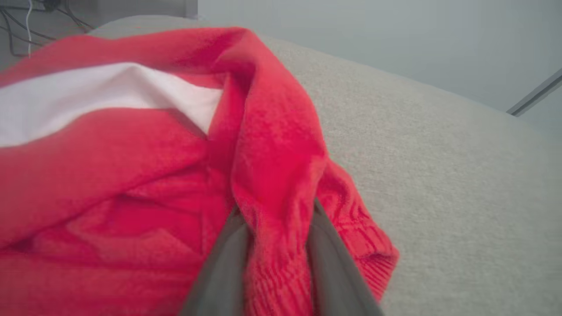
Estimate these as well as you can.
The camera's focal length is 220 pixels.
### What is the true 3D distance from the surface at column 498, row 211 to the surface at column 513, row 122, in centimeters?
21.2 cm

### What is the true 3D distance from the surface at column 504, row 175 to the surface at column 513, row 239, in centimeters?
7.2 cm

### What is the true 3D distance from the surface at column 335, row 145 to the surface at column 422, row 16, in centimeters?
55.5 cm

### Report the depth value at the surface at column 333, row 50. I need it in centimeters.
55.6 cm

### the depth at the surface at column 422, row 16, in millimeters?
482 mm

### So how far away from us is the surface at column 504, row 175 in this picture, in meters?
0.188 m

